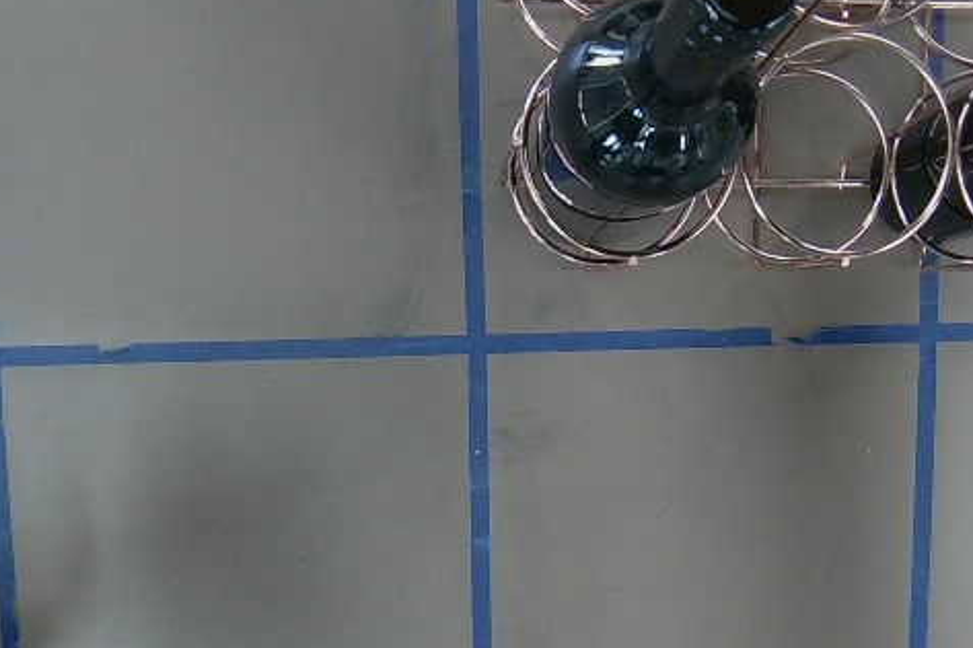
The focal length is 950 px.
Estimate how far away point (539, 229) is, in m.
0.479
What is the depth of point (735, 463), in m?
0.499
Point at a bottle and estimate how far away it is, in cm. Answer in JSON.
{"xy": [653, 81], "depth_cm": 28.3}
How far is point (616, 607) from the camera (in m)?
0.505
